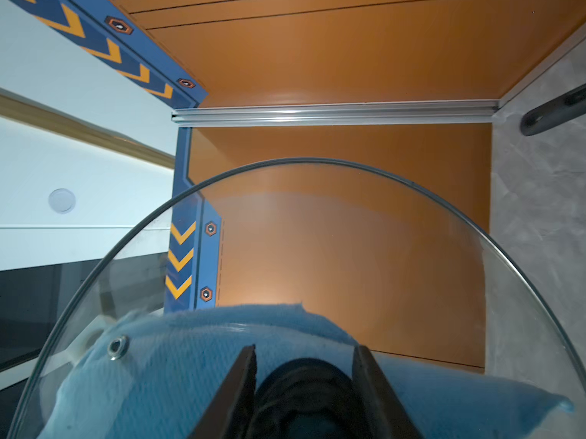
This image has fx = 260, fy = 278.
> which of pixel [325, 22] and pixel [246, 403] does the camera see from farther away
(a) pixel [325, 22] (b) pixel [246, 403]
(a)
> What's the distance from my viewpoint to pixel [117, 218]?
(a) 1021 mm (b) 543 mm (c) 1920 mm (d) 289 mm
(c)
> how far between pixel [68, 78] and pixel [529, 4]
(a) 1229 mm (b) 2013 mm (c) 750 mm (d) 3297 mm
(b)
